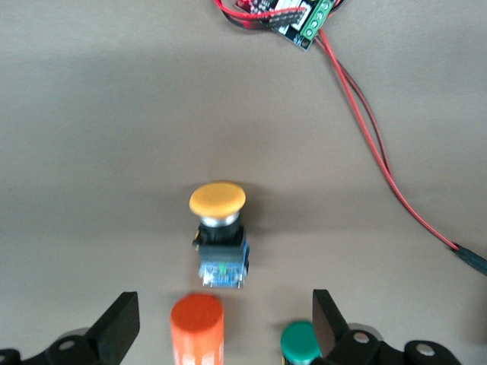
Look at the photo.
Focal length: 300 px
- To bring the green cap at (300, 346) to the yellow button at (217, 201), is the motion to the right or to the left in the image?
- Left
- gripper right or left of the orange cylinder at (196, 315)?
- Right
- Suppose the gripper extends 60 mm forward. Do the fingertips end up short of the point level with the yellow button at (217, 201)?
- No
